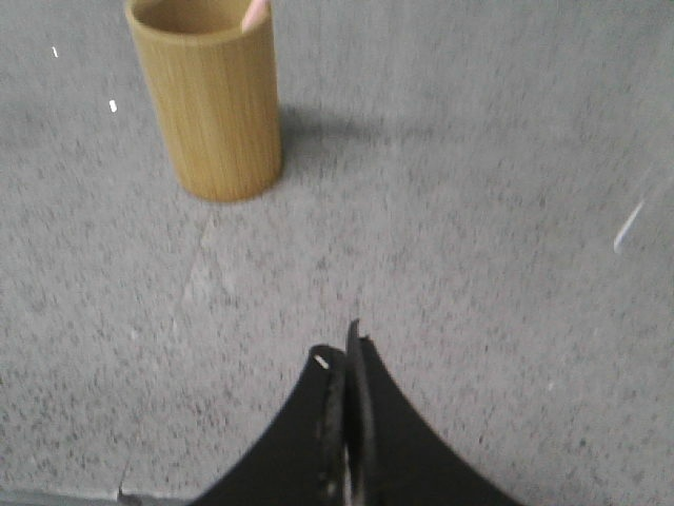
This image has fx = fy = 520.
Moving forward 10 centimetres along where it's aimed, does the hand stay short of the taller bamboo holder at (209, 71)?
Yes.
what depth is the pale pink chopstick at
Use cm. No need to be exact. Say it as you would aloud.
Twenty-nine centimetres.
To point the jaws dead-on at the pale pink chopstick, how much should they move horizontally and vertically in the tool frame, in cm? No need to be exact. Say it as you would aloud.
Left five centimetres, then up eight centimetres.
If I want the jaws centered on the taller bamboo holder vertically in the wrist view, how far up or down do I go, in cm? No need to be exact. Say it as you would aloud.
Up six centimetres.
